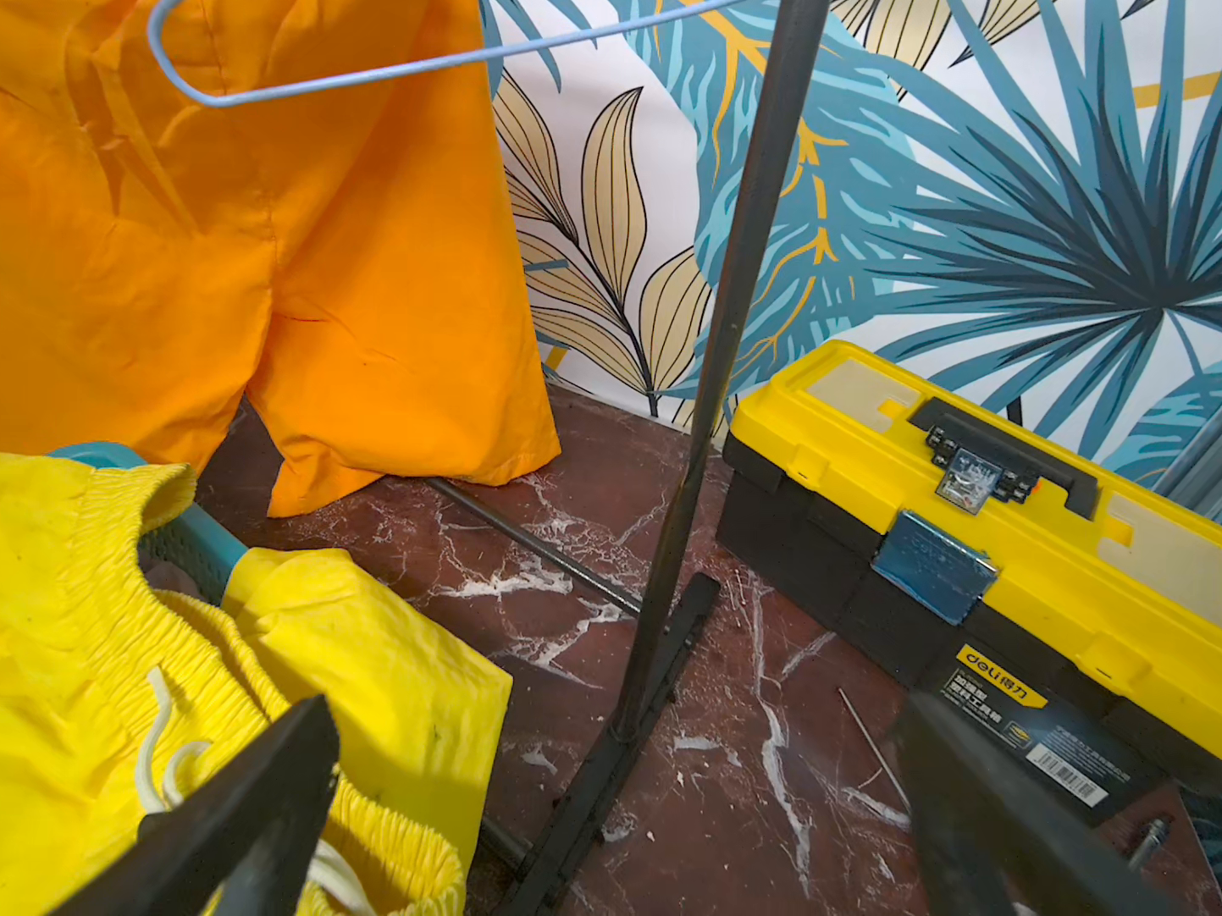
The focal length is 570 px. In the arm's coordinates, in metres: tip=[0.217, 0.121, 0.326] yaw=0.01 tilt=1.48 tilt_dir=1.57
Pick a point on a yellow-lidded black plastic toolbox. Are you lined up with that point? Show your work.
Yellow-lidded black plastic toolbox: at (998, 567)
Where the gripper would land if it went straight down: below the picture
Offset right in the picture ≈ 0.279 m
Offset up in the picture ≈ 0.214 m
Picture right, in the arm's axes = (cos(yaw), sin(yaw)) = (cos(0.01), sin(0.01)) = (1.000, 0.010)
Picture up, in the arm's axes = (-sin(yaw), cos(yaw)) = (-0.010, 1.000)
Move = offset right × picture right + offset up × picture up = 0.279 × (1.000, 0.010) + 0.214 × (-0.010, 1.000) = (0.277, 0.217) m
New position = tip + move = (0.217, 0.121) + (0.277, 0.217) = (0.494, 0.338) m
Distance to move = √(0.277² + 0.217²) = 0.352 m
Lined up (within 0.02 m)? 0.352 ≥ 0.02, so no
